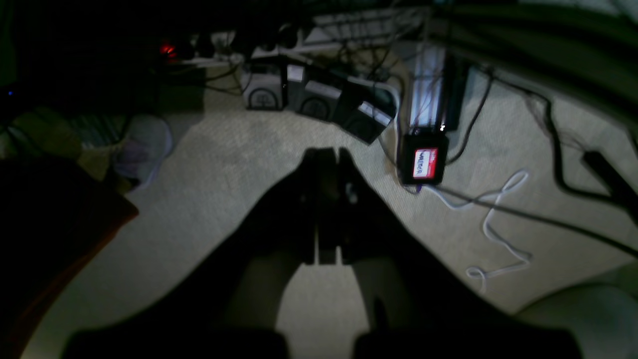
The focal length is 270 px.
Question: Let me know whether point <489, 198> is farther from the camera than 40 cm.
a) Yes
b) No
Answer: a

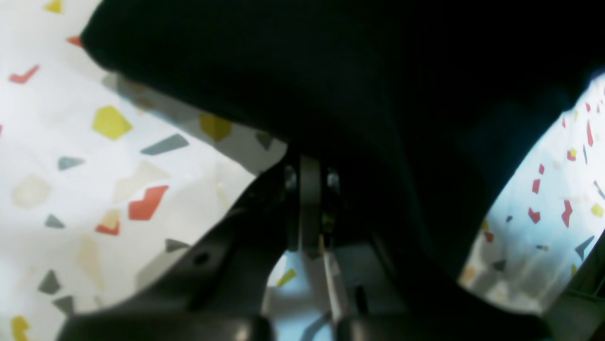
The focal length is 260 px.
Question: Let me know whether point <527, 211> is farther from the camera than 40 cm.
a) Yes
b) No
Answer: b

